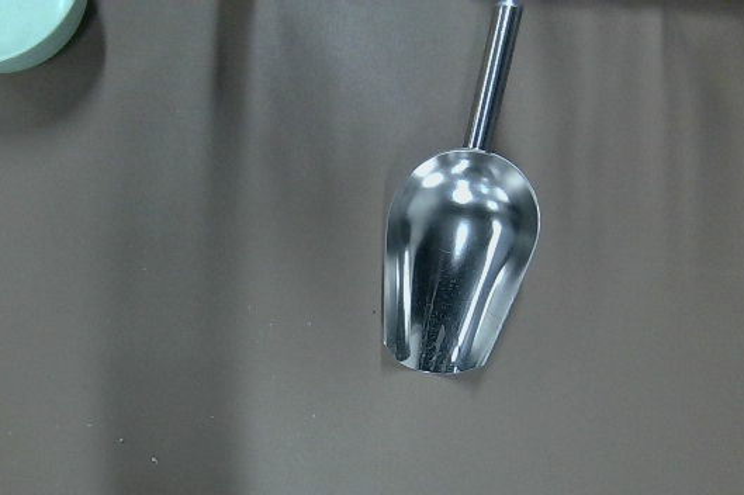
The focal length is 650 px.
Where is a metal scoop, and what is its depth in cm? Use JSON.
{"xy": [462, 231], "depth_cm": 42.3}
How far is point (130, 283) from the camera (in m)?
0.452
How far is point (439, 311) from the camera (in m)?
0.432
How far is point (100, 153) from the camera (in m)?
0.455
